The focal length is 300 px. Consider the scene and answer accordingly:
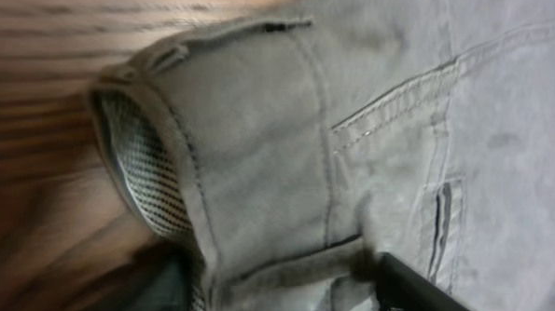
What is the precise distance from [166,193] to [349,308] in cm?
7.1

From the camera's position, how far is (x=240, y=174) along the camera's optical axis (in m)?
0.075

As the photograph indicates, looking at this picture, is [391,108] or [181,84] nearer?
[181,84]

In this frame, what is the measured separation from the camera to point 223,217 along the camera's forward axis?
0.248 feet

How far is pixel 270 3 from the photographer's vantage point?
0.325 ft

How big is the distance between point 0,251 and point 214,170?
5.6 cm

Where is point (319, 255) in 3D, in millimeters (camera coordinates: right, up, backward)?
(13, -31, -92)

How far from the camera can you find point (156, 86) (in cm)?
6.7

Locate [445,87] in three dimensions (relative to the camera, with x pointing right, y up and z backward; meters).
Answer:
(0.066, 0.027, -0.118)

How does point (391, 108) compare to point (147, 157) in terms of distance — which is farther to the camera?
point (391, 108)

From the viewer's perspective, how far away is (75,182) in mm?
80

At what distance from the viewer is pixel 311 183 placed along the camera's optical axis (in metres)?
0.087

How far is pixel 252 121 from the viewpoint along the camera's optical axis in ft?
0.244

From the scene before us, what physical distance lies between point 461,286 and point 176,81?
0.583ft

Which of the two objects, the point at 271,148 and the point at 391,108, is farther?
the point at 391,108

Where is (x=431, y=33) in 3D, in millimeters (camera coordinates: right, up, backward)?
(57, 45, -111)

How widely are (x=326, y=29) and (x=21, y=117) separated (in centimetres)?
8.2

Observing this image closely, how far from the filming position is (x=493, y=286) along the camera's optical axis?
18.6 centimetres

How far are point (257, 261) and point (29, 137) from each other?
0.065 meters

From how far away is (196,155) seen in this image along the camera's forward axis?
69 millimetres

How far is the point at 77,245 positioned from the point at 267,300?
0.055 m
